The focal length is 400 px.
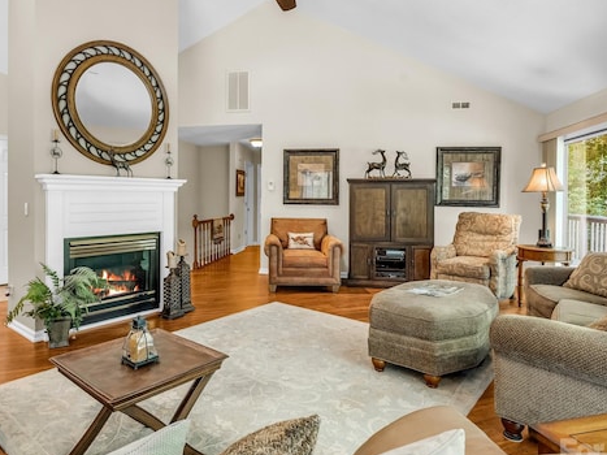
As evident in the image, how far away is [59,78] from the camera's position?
130 inches

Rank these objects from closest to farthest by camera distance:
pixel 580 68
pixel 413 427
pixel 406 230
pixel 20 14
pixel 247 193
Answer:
pixel 413 427
pixel 20 14
pixel 580 68
pixel 406 230
pixel 247 193

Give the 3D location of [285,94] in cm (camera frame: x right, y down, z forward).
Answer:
(-29, -204, 599)

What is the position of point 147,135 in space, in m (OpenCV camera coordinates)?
(-1.62, -0.95, 4.01)

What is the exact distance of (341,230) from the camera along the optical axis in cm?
611

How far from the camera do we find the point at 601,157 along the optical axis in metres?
4.66

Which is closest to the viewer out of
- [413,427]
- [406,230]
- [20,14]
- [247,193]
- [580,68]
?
[413,427]

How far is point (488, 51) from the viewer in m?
4.55

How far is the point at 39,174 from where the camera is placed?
127 inches

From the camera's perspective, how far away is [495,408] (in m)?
2.16

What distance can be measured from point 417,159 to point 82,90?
442 centimetres

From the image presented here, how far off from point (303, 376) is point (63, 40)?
3.45 m

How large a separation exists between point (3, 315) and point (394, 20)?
17.9 feet

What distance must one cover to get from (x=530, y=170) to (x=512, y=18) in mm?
2683

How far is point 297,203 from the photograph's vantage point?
20.1ft

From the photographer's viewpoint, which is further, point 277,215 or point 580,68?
point 277,215

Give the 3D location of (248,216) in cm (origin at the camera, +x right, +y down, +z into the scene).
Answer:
(-134, -28, 962)

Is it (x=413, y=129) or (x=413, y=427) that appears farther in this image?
(x=413, y=129)

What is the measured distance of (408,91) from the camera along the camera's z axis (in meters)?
5.83

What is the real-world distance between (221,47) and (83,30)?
2814 mm

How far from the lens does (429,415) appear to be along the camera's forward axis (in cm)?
126

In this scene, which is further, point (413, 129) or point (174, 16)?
point (413, 129)

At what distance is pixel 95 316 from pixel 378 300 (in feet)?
8.59
